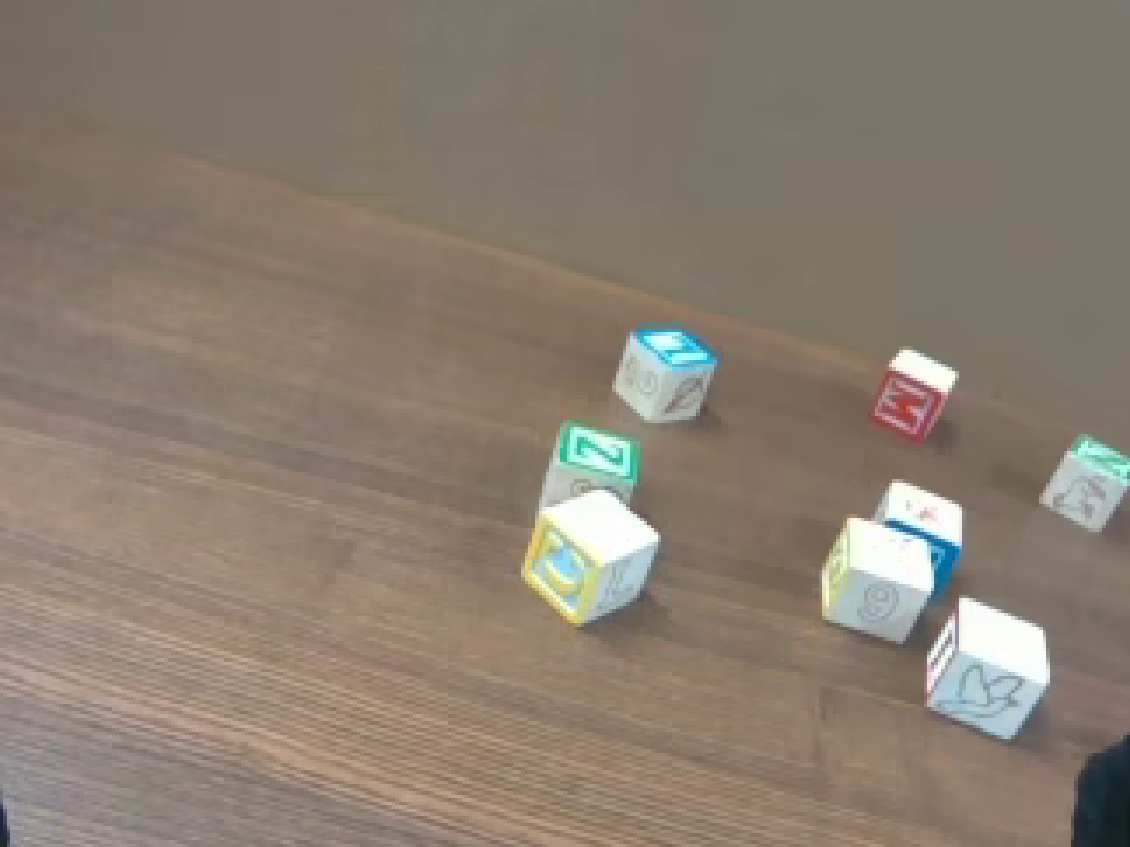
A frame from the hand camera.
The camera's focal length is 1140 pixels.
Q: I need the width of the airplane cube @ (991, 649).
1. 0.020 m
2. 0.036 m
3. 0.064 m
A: 2
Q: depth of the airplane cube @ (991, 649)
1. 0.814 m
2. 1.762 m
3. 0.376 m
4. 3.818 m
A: 3
